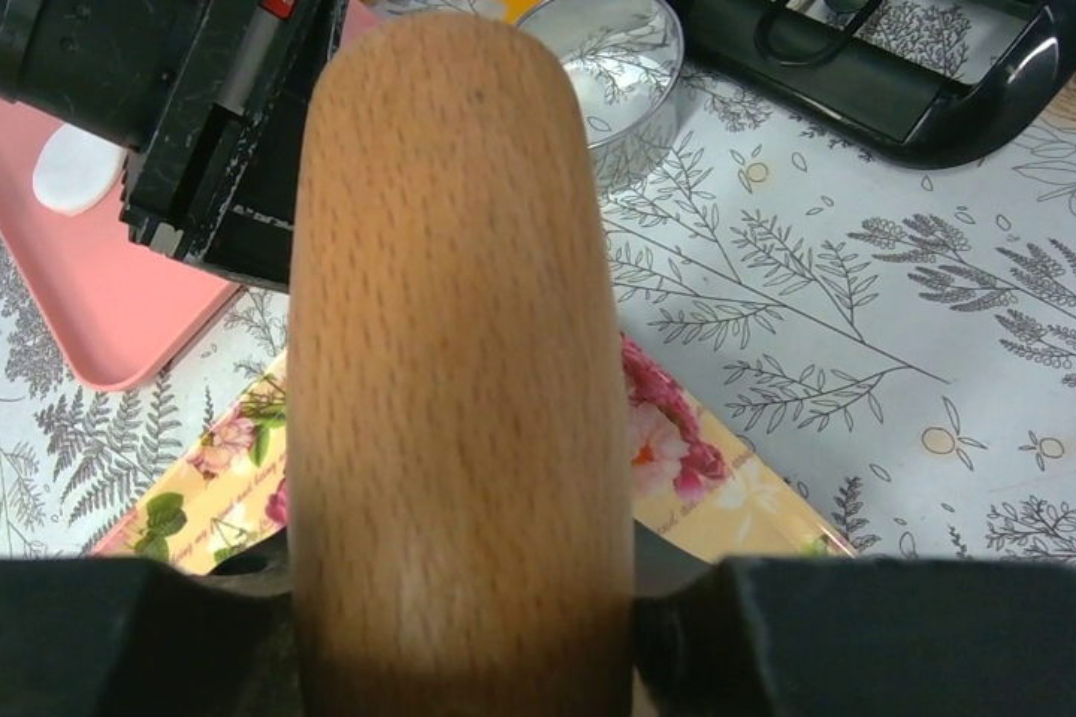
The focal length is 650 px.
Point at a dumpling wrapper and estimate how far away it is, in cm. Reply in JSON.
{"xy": [79, 160], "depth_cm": 35.4}
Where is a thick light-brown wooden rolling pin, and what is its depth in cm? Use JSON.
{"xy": [462, 507], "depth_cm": 4.9}
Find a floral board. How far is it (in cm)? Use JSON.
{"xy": [718, 504], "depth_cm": 21.1}
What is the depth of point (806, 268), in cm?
22.0
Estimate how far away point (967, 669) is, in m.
0.030
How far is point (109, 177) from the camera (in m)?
0.344
